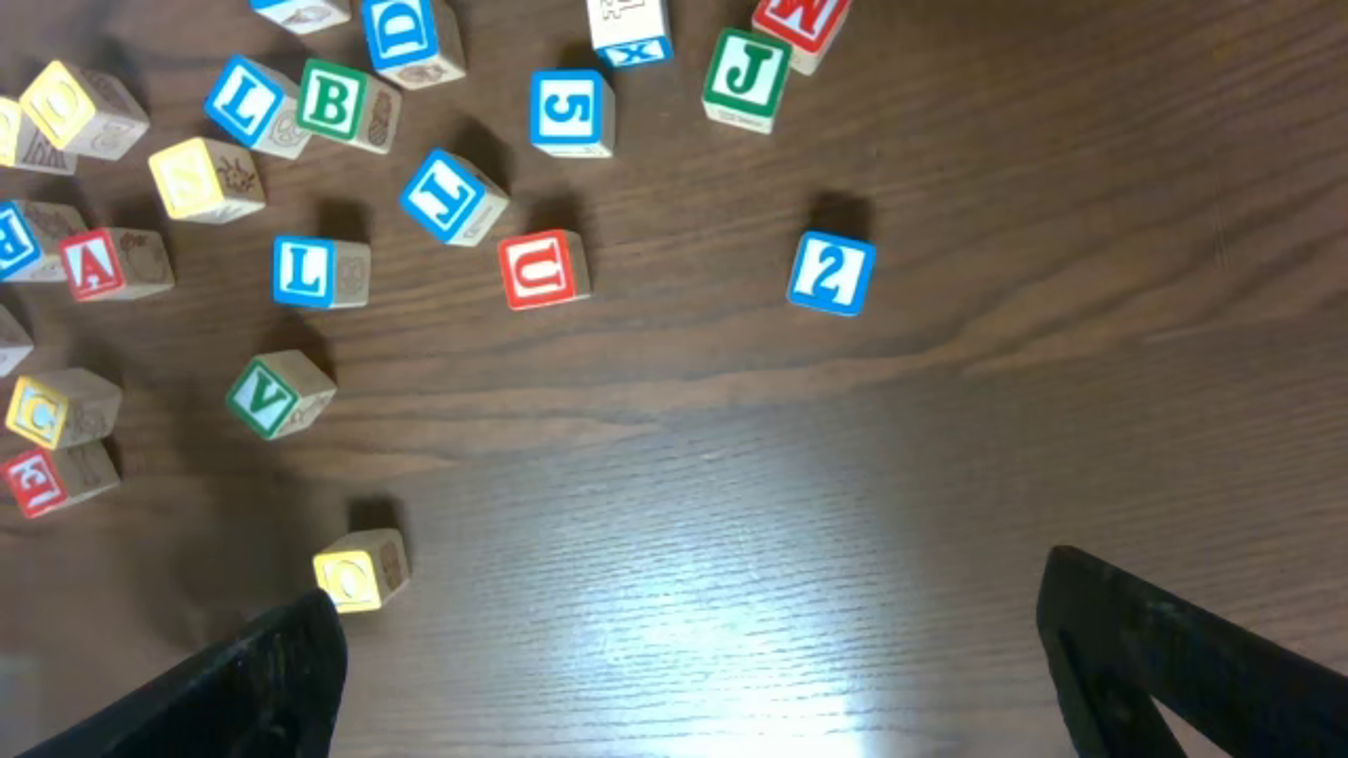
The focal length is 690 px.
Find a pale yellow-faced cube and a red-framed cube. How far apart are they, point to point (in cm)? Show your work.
Pale yellow-faced cube: pixel (203, 169), depth ≈ 31.0 cm
Red-framed cube: pixel (544, 272), depth ≈ 29.3 cm
Offset across the image ≈ 16.8 cm
Depth offset = 31.0 - 29.3 = 1.7 cm
Straight-line distance = √(offset across the image² + depth offset²) = √(16.8² + 1.7²) = 16.9 cm
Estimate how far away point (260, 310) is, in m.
0.35
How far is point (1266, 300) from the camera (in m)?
0.28
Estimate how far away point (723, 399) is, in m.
0.32
